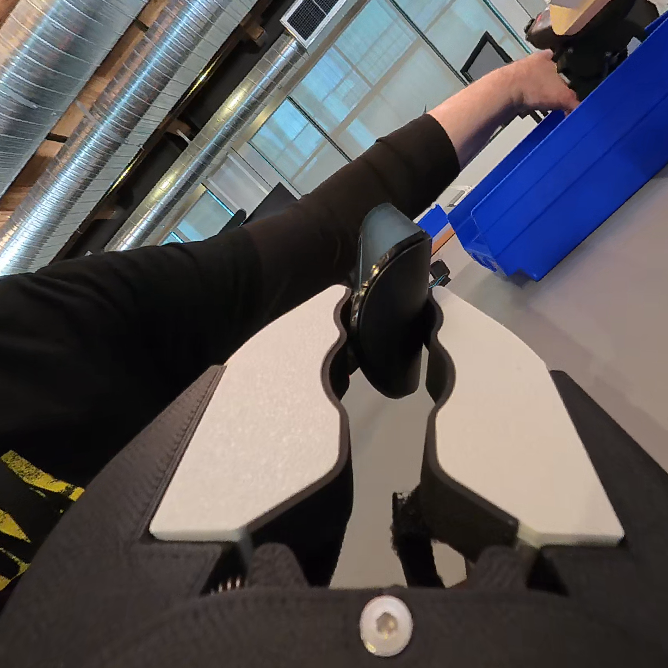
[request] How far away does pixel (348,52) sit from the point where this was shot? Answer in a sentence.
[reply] Seen from the camera, pixel (348,52) lies at a depth of 4.89 m.
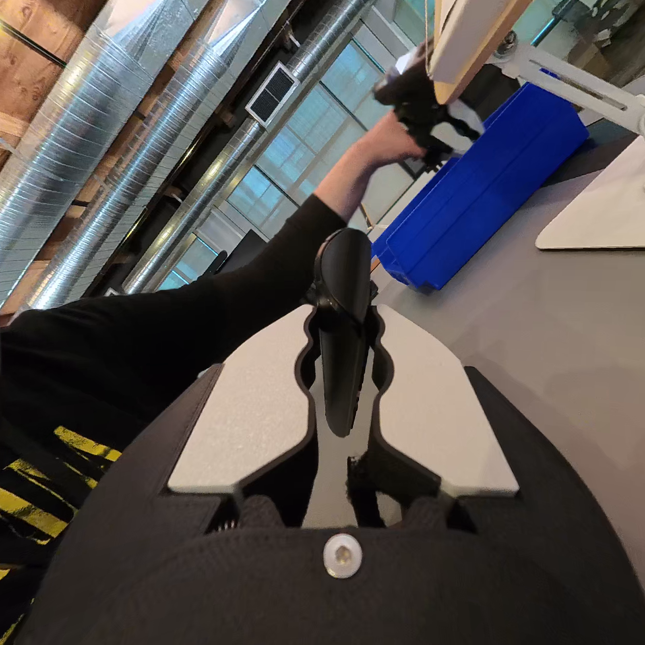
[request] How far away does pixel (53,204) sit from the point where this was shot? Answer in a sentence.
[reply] Seen from the camera, pixel (53,204) lies at a depth of 2.79 m.
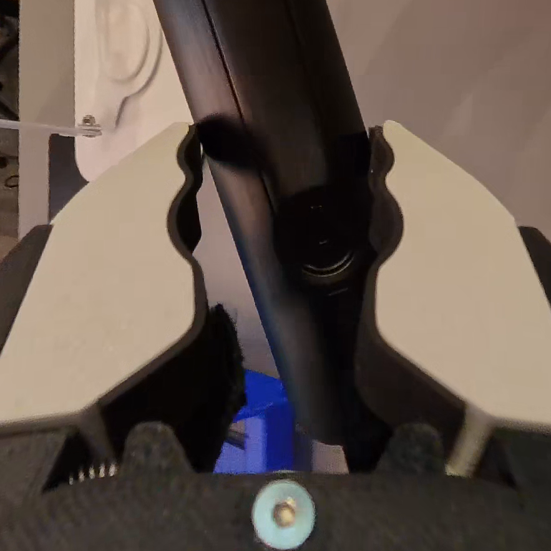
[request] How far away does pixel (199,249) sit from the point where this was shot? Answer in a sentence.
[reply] Seen from the camera, pixel (199,249) lies at a depth of 0.37 m.
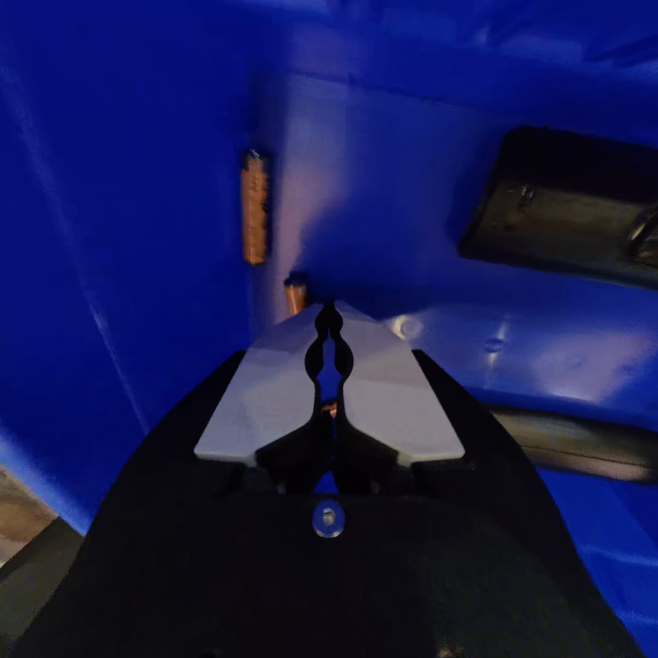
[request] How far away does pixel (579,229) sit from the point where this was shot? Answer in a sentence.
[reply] Seen from the camera, pixel (579,229) lies at a depth of 0.09 m.
